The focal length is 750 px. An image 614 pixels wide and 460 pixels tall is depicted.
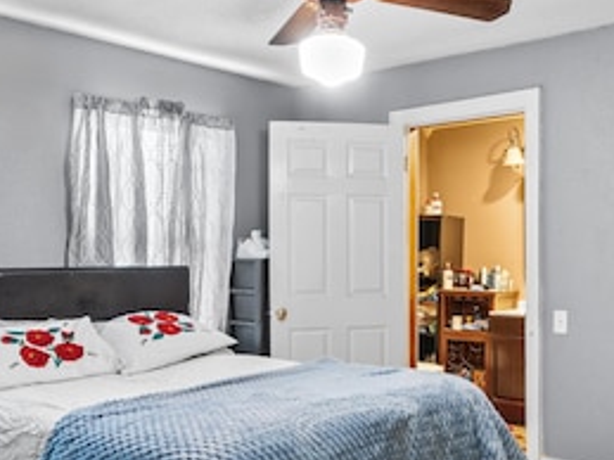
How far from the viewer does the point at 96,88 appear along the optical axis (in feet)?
14.4

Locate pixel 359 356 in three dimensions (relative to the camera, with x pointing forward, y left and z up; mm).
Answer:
(4716, -342, -813)

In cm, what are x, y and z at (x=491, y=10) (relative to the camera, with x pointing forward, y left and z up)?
(269, -67, 78)

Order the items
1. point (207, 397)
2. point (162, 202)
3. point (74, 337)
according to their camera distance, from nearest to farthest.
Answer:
point (207, 397) → point (74, 337) → point (162, 202)

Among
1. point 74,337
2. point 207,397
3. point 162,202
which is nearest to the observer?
point 207,397

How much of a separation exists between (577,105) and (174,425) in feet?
9.15

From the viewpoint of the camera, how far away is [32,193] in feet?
13.4

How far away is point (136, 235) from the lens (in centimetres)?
441

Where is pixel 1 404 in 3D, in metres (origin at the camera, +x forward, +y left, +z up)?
(2.98, 1.17, -0.68)

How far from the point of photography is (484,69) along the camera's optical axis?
14.5ft

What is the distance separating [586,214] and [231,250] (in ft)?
7.27

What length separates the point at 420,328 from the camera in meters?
6.60

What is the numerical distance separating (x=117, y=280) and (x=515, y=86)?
8.16ft

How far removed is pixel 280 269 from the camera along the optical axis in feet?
15.4

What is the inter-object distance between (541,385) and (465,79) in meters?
1.86

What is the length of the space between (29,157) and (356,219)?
1.91 meters

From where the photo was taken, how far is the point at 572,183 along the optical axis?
13.1 ft

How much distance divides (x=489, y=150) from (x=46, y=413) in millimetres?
4856

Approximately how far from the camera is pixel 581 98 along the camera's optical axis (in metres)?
3.97

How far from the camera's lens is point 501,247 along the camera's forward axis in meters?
6.52

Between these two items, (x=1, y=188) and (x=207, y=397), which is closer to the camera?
(x=207, y=397)

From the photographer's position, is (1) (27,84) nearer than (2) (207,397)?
No
